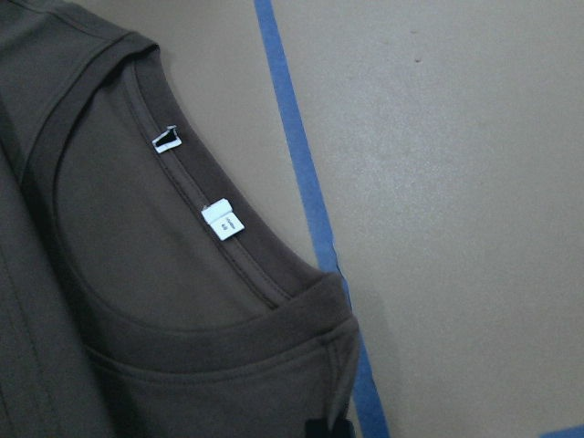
Estimate depth: point [220, 248]. Report lengths in cm. Round it. Leave out the unit.
Answer:
19
What is the distance between the camera and point [51, 349]? Report lengths in cm. Round it. Leave out the unit.
Answer:
17
I want to know how far point [66, 224] is from the camera. Report lengths in cm. Round it. Leave out the unit.
Answer:
20
Need depth of point [553, 189] from the camera. Report lengths in cm. Round it. Leave out the unit.
Answer:
19
